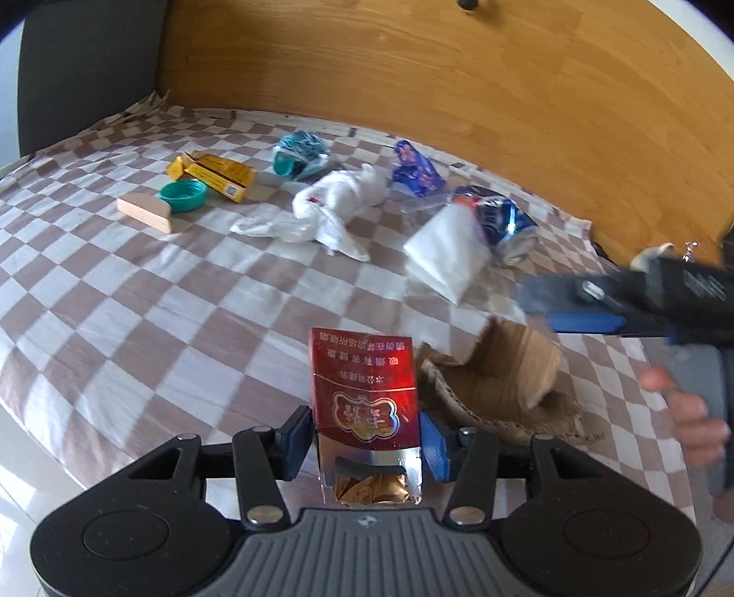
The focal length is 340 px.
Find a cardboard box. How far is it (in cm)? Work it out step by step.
Position in the image: (365, 397)
Opposite edges: (315, 418), (417, 412)
Apparent span = √((417 − 315)² + (418 − 412)²) = 102 px
Actual span ≈ 4.3 cm
Distance = focal length × actual span / apparent span = 340 × 4.3 / 102 = 14.3 cm
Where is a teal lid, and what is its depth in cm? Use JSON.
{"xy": [184, 195], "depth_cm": 29.6}
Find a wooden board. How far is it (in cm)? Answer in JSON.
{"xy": [595, 104], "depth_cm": 38.1}
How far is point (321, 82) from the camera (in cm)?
48.2
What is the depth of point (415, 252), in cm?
29.1
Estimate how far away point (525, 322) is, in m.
0.293
